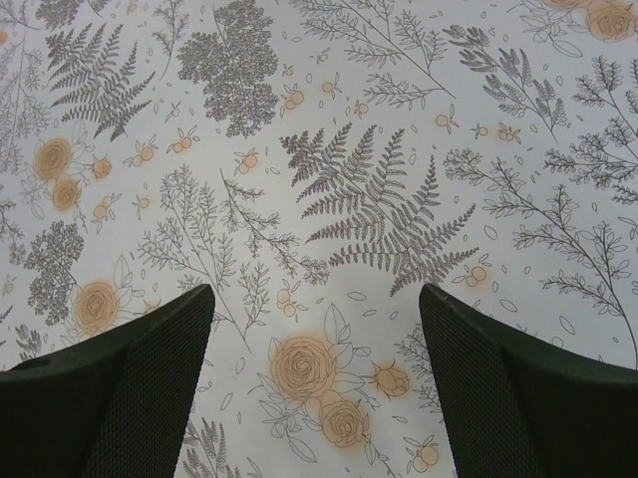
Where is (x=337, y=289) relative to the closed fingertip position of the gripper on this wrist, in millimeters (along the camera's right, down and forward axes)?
(13, 11, 107)

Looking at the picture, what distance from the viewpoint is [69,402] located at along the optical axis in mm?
65

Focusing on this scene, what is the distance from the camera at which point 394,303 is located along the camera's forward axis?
0.25 meters

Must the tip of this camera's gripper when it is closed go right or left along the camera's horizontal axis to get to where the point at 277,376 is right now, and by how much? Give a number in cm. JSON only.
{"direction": "left", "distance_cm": 2.6}

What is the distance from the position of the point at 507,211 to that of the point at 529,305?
0.190 feet

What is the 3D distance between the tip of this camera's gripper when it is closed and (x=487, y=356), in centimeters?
7.2

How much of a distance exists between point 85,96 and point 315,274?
0.904 ft

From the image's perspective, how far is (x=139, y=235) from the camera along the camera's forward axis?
304 millimetres

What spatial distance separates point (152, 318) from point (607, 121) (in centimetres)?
27.6

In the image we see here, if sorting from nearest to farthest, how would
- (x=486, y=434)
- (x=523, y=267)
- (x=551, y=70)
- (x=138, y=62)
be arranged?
(x=486, y=434)
(x=523, y=267)
(x=551, y=70)
(x=138, y=62)

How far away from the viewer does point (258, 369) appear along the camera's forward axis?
0.26 metres

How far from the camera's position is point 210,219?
291mm

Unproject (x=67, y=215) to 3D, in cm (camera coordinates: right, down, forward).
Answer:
(-21.2, -2.3, 32.6)

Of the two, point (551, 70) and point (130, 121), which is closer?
point (551, 70)

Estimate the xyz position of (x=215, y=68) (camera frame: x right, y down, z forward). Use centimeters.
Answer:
(-8.6, -14.5, 32.2)

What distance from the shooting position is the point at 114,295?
0.30 metres

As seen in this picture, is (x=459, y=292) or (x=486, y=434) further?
(x=459, y=292)

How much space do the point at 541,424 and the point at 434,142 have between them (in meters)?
0.22

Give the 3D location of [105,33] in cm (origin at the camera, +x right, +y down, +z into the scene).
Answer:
(-20.1, -19.8, 36.4)

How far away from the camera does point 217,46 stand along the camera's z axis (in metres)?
0.33

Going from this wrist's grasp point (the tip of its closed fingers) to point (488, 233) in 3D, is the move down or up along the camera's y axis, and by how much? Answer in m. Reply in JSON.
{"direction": "up", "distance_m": 0.025}

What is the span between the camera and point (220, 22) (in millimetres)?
332

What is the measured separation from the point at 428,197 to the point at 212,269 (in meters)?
0.16

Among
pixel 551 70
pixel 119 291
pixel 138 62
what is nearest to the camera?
pixel 551 70

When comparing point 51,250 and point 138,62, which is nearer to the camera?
point 51,250

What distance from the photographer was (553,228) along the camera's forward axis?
23.3cm

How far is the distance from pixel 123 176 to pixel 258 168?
12.0 centimetres
